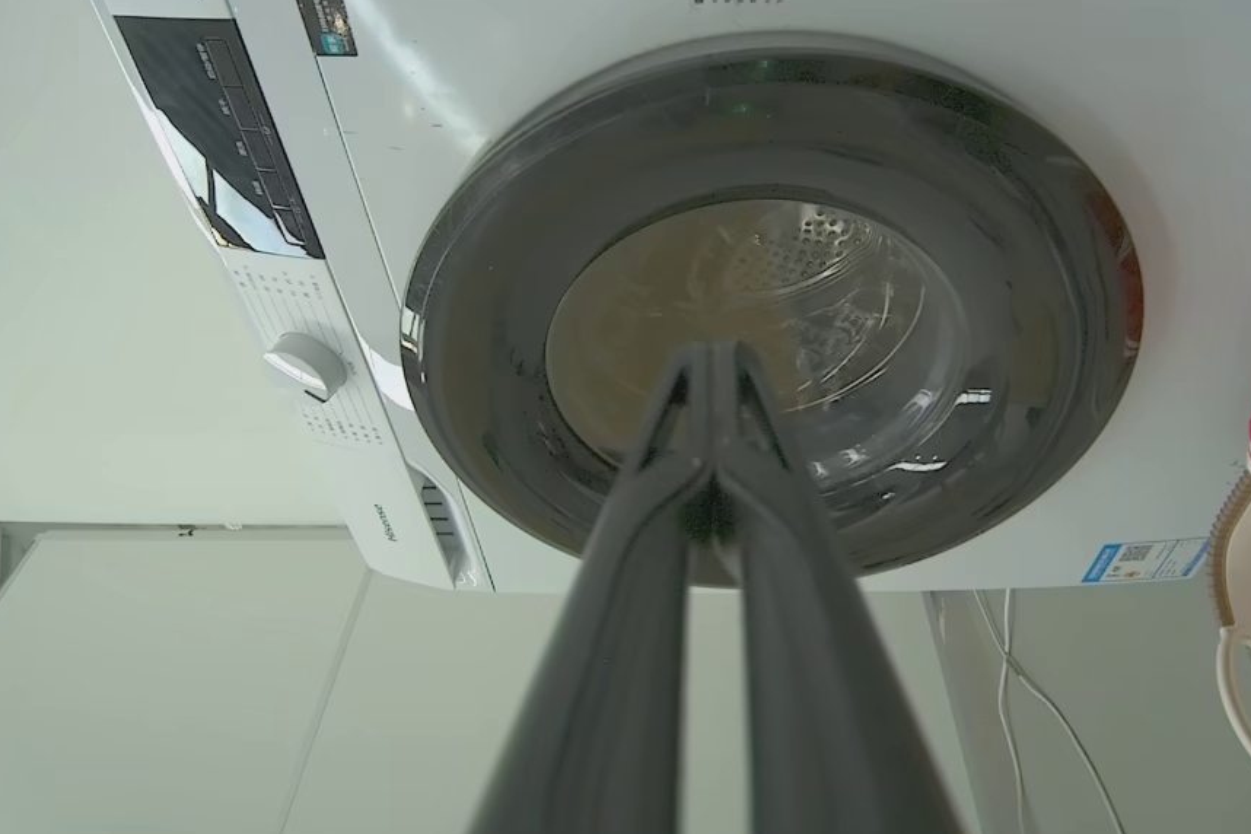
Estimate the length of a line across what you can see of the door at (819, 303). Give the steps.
True size ≈ 44.6 cm
Opposite edges: (414, 278), (1136, 323)
Apparent size = √((1136 − 414)² + (323 − 278)²) = 723 px
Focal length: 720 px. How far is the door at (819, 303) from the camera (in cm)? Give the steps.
Depth = focal length × true size ÷ apparent size = 720 × 44.6 ÷ 723 = 44.4 cm
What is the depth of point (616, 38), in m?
0.382
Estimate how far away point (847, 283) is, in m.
0.549
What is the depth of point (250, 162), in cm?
43.3
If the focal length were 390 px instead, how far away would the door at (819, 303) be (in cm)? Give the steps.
Depth = focal length × true size ÷ apparent size = 390 × 44.6 ÷ 723 = 24.1 cm
